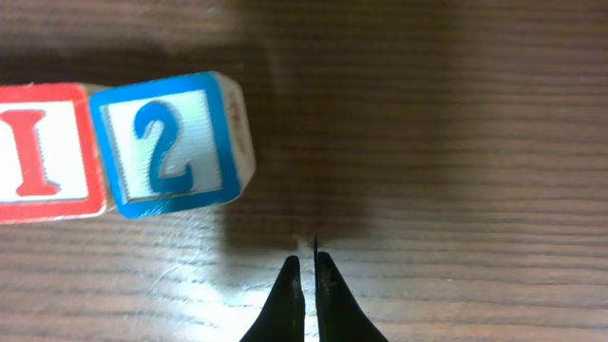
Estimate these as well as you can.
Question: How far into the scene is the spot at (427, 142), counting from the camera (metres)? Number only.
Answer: 0.103

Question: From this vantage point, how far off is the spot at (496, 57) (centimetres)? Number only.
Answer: 9.8

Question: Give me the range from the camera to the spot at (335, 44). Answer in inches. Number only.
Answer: 3.8

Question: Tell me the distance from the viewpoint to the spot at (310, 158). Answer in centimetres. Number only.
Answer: 10.2

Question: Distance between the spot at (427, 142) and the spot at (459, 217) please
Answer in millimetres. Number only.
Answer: 29

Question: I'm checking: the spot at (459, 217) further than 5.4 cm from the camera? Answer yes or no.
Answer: Yes.

